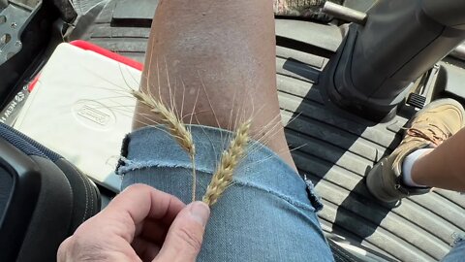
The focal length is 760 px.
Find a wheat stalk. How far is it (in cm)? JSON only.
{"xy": [171, 128], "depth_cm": 62.7}
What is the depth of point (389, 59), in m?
0.810
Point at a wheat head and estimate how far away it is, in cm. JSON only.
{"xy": [228, 164], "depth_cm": 60.9}
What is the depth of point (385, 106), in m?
0.921
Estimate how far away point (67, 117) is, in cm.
86.4
